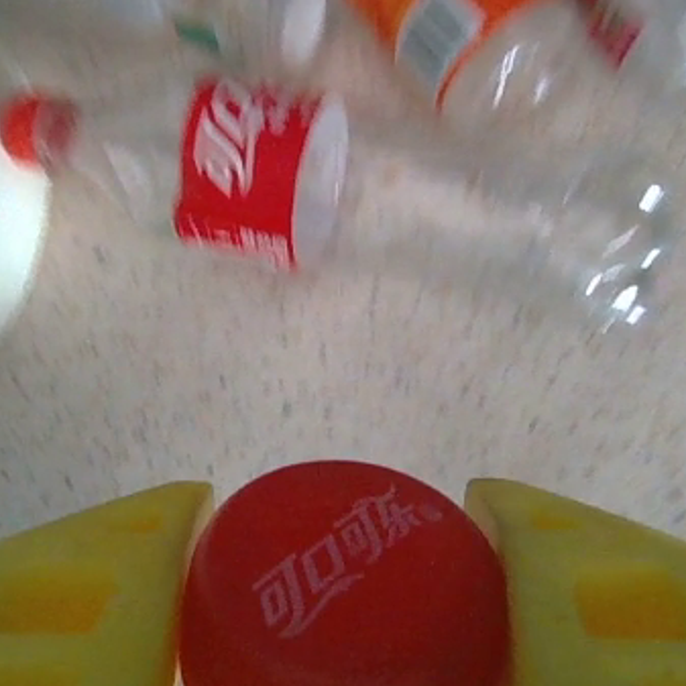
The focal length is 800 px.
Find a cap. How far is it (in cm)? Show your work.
Pixel: (347, 601)
Opposite edges: (186, 593), (505, 593)
Size in pixels = 505 - 186 = 319 px
Real size ≈ 3.1 cm
Depth = focal length * real size / size in pixels = 800 * 3.1 / 319 = 7.8 cm
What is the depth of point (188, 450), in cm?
31.3
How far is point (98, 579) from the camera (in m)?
0.068
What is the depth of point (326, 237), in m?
0.297
